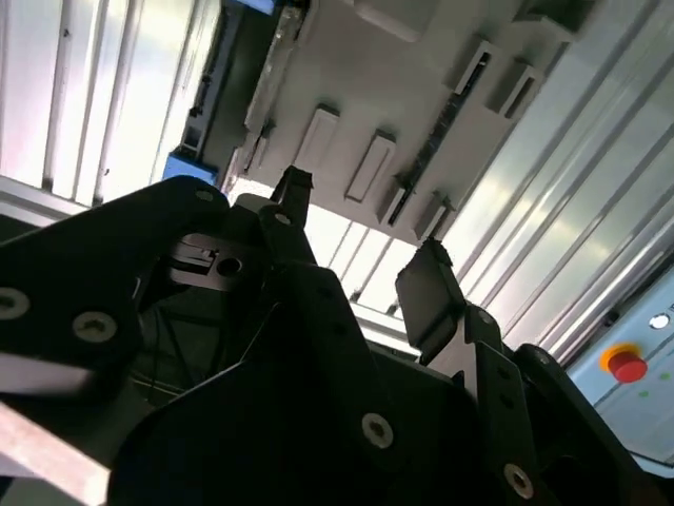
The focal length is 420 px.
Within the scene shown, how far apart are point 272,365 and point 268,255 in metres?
0.030

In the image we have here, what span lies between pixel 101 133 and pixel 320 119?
17.1cm

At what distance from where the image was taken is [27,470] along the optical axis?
0.061 metres

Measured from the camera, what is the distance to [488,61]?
0.880 ft

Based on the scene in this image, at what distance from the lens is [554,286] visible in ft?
1.296

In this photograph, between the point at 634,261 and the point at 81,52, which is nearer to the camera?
the point at 81,52

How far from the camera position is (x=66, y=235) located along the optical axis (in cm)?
7.3

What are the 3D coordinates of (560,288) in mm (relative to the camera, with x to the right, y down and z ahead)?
(215, 36, 396)

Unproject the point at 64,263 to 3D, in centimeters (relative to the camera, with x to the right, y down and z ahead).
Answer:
(-4.4, 0.2, 6.8)

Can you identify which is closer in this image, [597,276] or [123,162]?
[123,162]

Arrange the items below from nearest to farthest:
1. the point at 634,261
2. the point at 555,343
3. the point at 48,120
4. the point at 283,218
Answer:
the point at 283,218
the point at 48,120
the point at 634,261
the point at 555,343

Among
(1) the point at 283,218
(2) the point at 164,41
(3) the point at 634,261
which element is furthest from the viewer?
(3) the point at 634,261

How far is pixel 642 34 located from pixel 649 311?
0.232 m

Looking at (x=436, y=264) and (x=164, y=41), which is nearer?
(x=436, y=264)

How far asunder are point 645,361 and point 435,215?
0.270m

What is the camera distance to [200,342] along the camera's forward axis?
4.666 feet

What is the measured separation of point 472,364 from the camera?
95 millimetres

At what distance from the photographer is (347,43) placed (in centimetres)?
28.3

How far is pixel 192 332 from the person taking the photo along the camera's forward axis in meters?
1.406

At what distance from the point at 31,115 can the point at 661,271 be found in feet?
1.793

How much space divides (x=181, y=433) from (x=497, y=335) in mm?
88

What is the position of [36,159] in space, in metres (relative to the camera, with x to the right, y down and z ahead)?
(-0.237, -0.073, 0.328)

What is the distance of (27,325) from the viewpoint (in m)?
0.056
